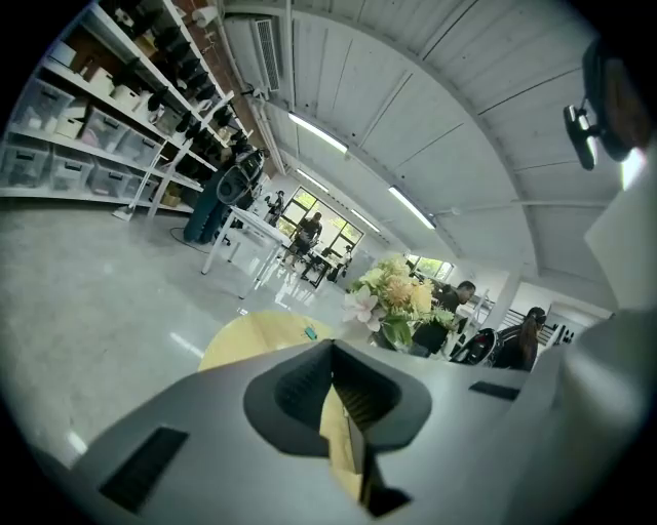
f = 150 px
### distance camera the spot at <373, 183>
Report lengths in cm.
321.9cm

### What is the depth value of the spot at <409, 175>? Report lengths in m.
2.299m

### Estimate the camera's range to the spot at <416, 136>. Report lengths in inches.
59.6in

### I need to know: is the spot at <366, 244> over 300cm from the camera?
yes

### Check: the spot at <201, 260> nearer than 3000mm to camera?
yes

